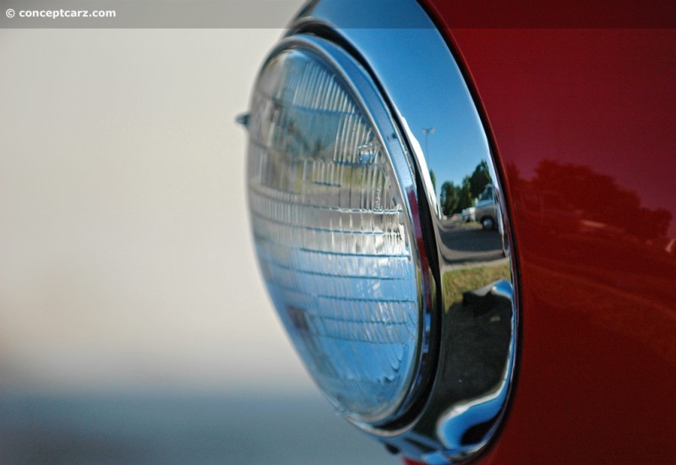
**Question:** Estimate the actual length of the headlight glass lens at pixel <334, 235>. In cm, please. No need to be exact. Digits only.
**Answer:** 17

